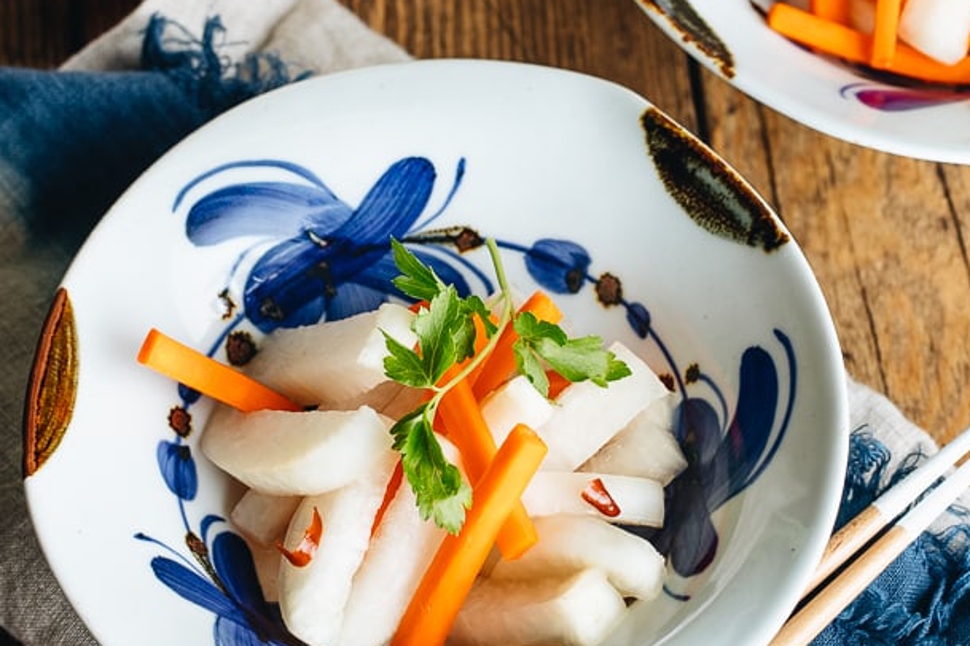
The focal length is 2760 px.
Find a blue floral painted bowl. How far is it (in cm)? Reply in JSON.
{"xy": [328, 255], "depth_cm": 58.1}
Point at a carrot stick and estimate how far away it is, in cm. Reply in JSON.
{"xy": [900, 54], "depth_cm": 61.6}
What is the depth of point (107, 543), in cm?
52.7
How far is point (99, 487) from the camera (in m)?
0.533
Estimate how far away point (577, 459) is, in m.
0.551
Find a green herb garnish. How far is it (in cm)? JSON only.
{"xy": [457, 350], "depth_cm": 53.5}
